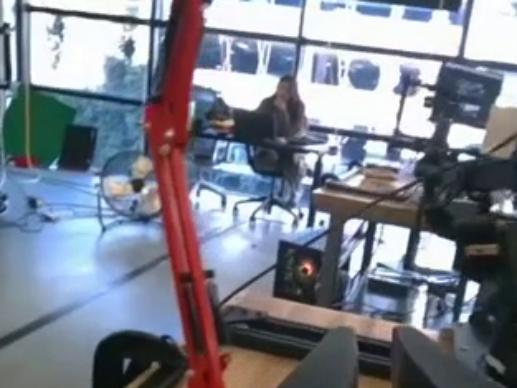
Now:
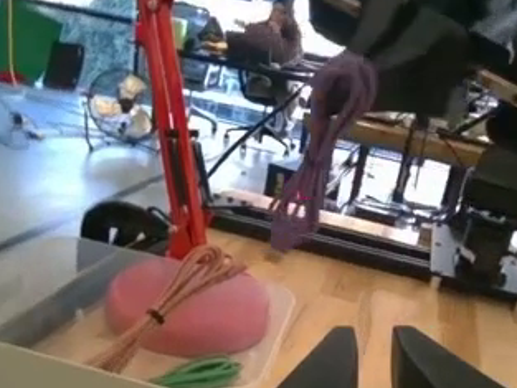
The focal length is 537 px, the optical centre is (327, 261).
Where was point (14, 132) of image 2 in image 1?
[29, 216]
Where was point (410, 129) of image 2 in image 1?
[419, 206]
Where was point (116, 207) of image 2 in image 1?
[130, 337]
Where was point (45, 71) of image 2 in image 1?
[60, 154]
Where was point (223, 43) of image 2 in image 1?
[230, 121]
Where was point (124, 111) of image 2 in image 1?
[136, 191]
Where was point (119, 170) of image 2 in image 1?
[131, 249]
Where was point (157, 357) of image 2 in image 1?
out of view
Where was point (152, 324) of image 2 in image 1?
out of view
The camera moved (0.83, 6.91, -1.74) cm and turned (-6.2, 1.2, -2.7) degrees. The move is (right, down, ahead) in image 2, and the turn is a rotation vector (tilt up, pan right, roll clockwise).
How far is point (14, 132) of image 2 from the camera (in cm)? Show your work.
Same point in image 1: (29, 216)
Lens distortion: small
Corrected for the turn = (29, 216) rotated by (6.2, -1.2, 2.7) degrees = (13, 141)
Shift in y = 141 − 132 = 9 px, too small to triangulate
Depth by eye ≈ 371.9 cm
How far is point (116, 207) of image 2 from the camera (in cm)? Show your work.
Same point in image 1: (130, 337)
Lens distortion: small
Corrected for the turn = (130, 337) rotated by (6.2, -1.2, 2.7) degrees = (117, 269)
Shift in y = 269 − 207 = 62 px
Pixels from centre = 269 − 261 = 8 px
Depth = (focal length × move down − pixels from centre × move ahead) / shift = (537 × 6.91 − 8 × (-1.74)) / 62 = (3710.67 − (-13.92)) / 62 = 3724.59 / 62 = 60.1 cm
